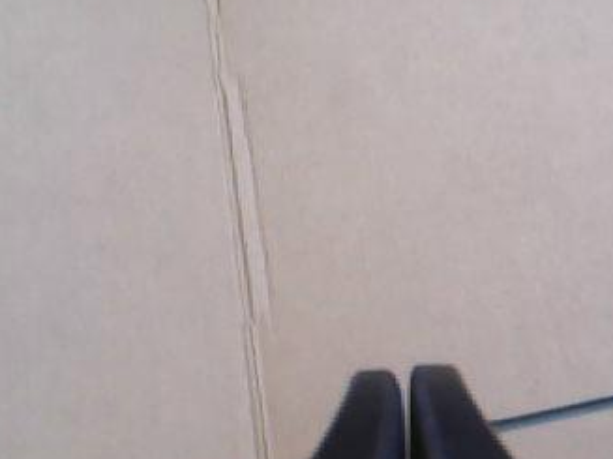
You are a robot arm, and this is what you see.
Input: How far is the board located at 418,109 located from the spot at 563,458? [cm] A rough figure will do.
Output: 12 centimeters
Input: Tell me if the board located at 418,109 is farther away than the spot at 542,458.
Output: yep
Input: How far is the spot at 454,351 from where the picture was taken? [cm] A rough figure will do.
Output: 27 centimeters
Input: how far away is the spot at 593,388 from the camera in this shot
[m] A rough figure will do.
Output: 0.26 meters
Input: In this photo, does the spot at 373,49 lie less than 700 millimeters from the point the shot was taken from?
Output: yep
